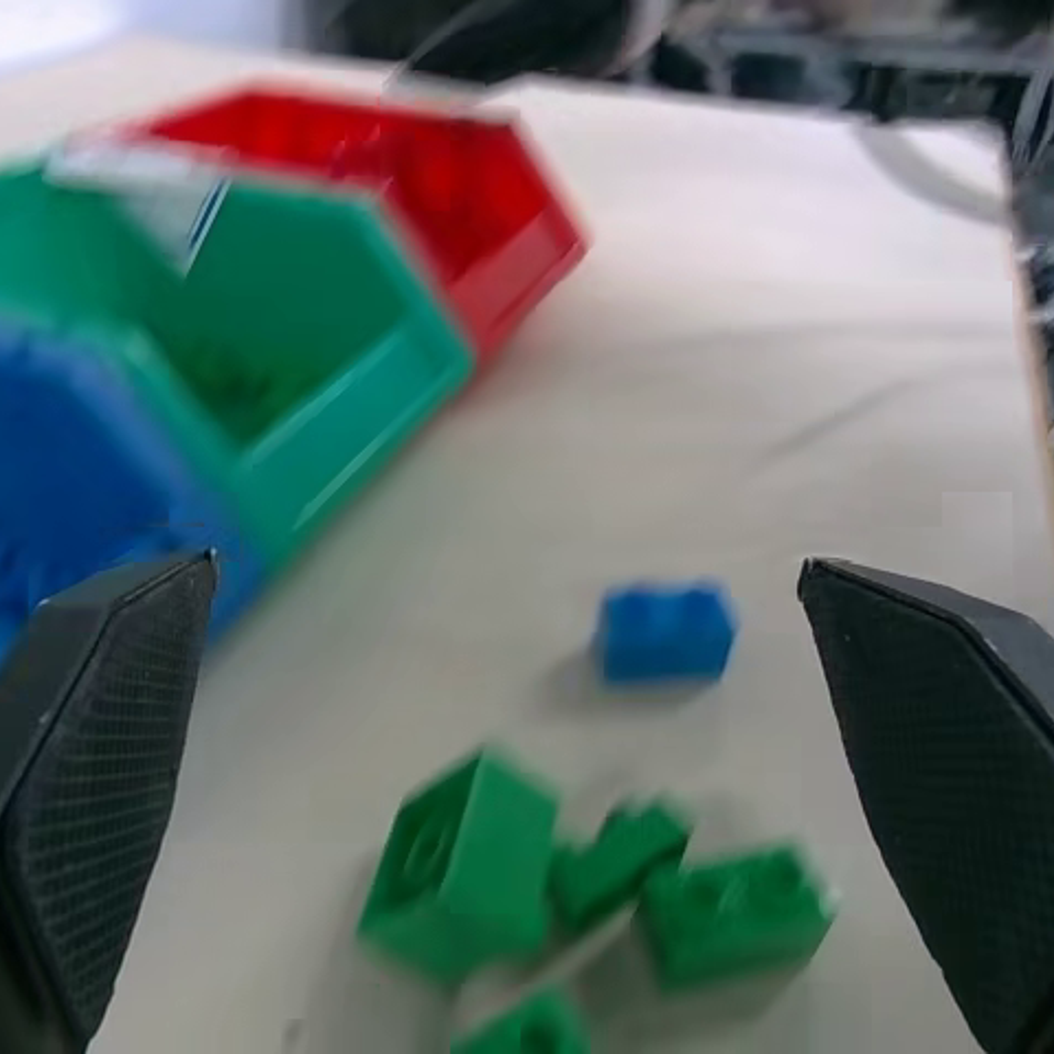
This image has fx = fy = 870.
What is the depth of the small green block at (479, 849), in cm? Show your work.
Real size ≈ 4.2 cm
Opposite edges: (436, 980), (509, 761)
Size in the image = √((509 - 436)² + (980 - 761)²) = 231 px
Depth = focal length · real size / size in the image = 870 · 4.2 / 231 = 15.8 cm
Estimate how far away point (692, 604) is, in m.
0.22
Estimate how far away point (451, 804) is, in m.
0.16
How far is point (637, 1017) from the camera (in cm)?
15.6
